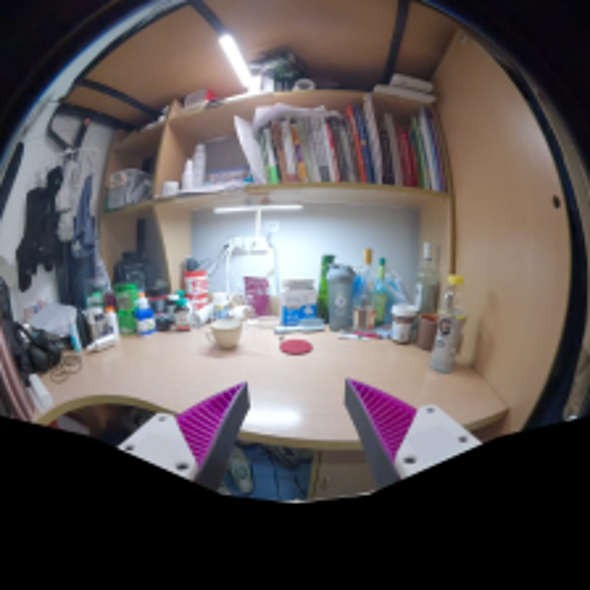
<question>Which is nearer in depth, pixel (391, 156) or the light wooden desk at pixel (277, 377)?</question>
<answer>the light wooden desk at pixel (277, 377)</answer>
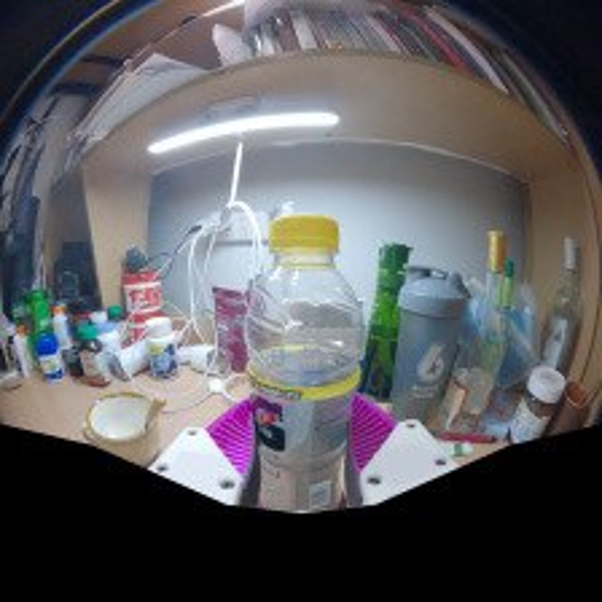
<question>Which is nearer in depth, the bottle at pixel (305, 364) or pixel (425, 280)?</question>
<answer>the bottle at pixel (305, 364)</answer>
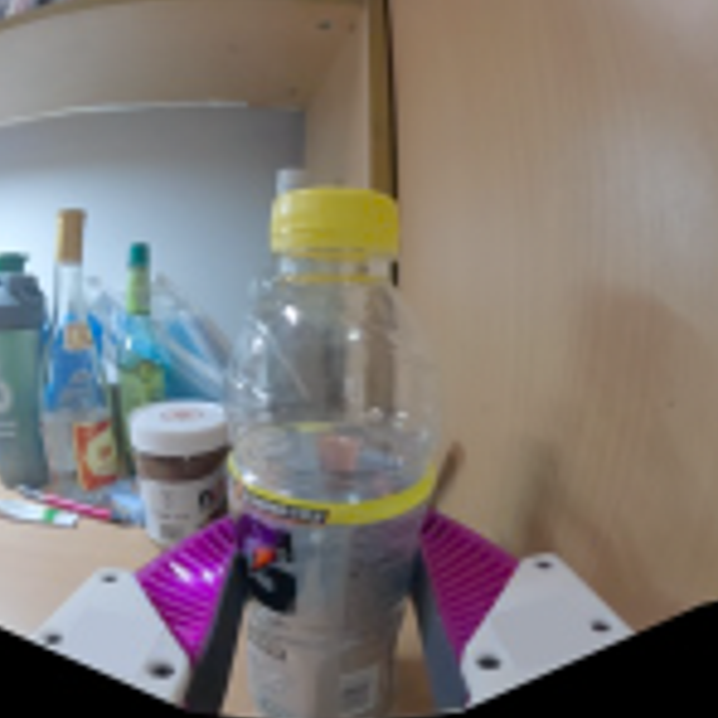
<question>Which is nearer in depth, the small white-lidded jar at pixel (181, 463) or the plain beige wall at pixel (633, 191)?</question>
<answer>the plain beige wall</answer>
